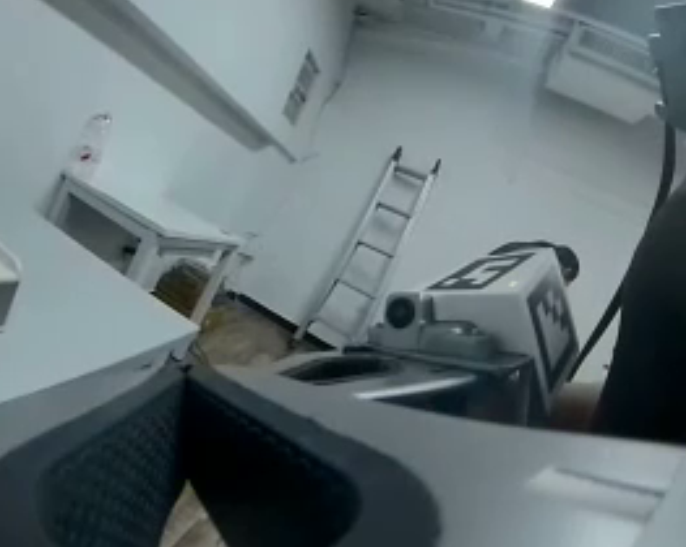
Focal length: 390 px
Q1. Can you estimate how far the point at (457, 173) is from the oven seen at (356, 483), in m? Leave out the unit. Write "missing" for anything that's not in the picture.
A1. missing

Q2. Now find how far the point at (512, 136) is from the ladder seen at (376, 246). (in m) Leave out the unit. Write "missing" for anything that's not in the picture.
A2. 1.46

